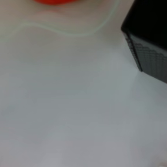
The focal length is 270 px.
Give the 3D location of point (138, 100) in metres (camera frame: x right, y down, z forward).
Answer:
(0.042, 0.013, 0.205)

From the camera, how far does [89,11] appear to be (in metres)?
0.224

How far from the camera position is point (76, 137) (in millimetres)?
215

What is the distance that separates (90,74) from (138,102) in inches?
1.75

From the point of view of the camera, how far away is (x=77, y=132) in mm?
215

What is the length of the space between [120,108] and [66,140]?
51 mm

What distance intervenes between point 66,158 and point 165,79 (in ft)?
0.327

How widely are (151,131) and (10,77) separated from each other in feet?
0.414

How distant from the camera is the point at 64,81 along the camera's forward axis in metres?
0.223

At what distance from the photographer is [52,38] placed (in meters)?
0.230

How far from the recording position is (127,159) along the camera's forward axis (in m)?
0.202

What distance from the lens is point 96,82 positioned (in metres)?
0.216

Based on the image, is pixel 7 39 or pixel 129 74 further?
pixel 7 39

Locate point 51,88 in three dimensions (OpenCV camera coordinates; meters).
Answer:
(-0.027, 0.004, 0.225)

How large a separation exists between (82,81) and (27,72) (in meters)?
0.050

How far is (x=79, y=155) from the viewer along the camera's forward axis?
21.2 centimetres

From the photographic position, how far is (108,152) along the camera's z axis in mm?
206

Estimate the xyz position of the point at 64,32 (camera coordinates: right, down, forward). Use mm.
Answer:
(-16, -43, 228)

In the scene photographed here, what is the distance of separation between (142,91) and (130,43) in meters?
0.091
